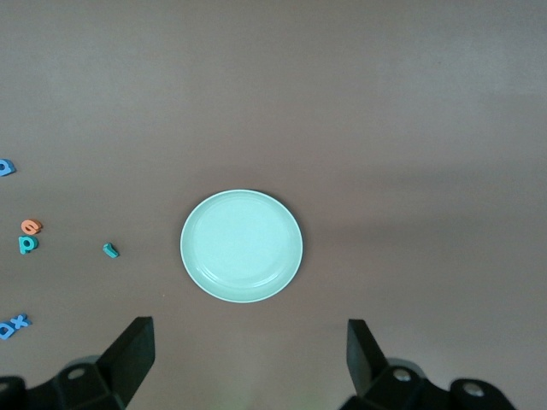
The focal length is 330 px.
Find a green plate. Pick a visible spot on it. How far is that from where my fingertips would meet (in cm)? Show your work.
Where the fingertips would meet: pixel (253, 326), depth ≈ 16.4 cm
Green plate: pixel (242, 245), depth ≈ 55.9 cm
Ahead = object depth − fingertip depth = 55.9 − 16.4 = 39.5 cm
Right of the fingertips ≈ -4.5 cm
Down from the fingertips ≈ 0.7 cm
Distance = √(ahead² + right² + down²) = √(39.5² + (-4.5)² + 0.7²) = 39.8 cm
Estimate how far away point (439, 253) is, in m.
0.570
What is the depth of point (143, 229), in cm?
55.3
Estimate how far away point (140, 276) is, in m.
0.576
